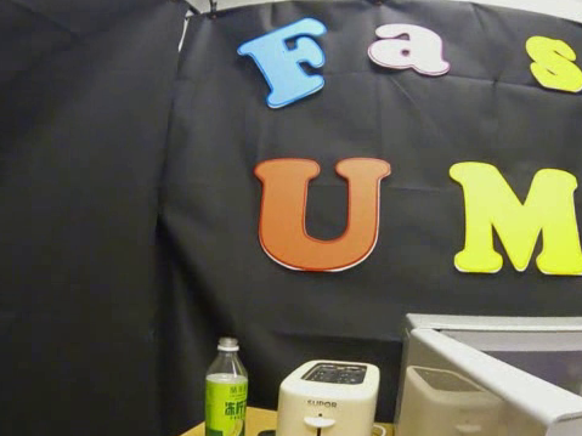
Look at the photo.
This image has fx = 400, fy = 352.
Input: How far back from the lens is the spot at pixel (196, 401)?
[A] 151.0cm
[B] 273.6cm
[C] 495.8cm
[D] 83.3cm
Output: D
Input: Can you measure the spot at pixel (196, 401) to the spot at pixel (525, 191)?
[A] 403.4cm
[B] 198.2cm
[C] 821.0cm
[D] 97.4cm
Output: D
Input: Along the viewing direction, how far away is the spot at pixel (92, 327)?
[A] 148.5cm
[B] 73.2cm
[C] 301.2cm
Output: B
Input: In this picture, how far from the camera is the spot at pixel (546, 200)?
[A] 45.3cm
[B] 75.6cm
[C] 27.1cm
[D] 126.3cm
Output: B
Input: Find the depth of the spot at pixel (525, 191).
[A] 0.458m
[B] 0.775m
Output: B
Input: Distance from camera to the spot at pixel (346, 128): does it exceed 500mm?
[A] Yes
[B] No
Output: A
